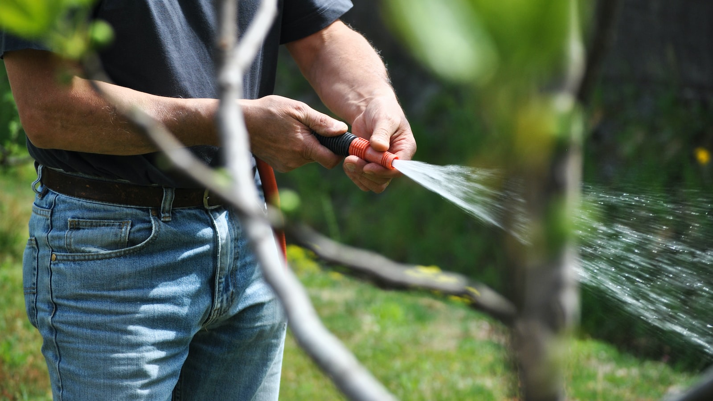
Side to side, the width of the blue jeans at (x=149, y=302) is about 0.39m.
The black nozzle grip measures 0.03m across.
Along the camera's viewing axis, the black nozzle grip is 1.42m out.
